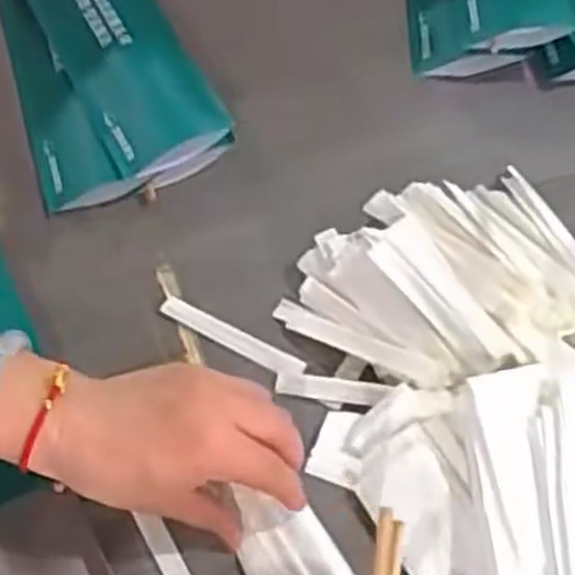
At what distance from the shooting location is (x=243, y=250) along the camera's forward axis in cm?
55.2

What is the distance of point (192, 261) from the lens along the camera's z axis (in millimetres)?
545

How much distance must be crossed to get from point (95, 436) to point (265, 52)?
0.410 metres

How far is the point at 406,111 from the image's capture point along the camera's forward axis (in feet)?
1.981

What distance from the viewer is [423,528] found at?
0.465 metres

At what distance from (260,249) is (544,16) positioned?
0.241 m

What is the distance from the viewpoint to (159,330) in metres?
0.528

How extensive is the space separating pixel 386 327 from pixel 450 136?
15.2cm

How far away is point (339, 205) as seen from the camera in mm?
564

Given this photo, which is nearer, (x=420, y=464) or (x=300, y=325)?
(x=420, y=464)

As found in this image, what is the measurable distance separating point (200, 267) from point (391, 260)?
0.118 m

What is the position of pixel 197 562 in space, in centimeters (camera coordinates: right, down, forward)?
(-4.7, 14.4, 46.2)

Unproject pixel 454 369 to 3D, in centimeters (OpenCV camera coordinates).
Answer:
(8.8, 4.4, 48.5)

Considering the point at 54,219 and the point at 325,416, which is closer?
the point at 325,416

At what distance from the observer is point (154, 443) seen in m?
0.405

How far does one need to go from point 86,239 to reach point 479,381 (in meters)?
0.247

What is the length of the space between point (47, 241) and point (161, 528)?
0.191 m

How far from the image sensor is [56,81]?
603 mm

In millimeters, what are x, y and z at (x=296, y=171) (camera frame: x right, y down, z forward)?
(5, -75, 582)

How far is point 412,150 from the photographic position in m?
0.576
